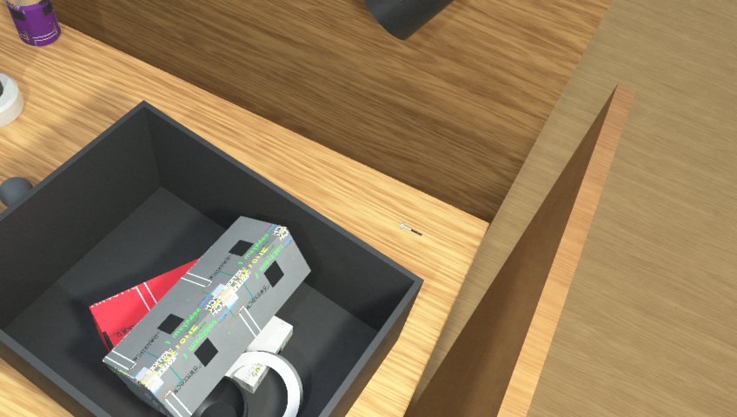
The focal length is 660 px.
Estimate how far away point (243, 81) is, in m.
1.21
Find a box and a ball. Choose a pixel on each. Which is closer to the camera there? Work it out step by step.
Box: pixel (209, 317), depth ≈ 64.2 cm
Ball: pixel (13, 189), depth ≈ 85.5 cm
Compare the depths: 64.2 < 85.5
Closer to the camera: box
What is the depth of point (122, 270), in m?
0.85
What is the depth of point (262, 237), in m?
0.70
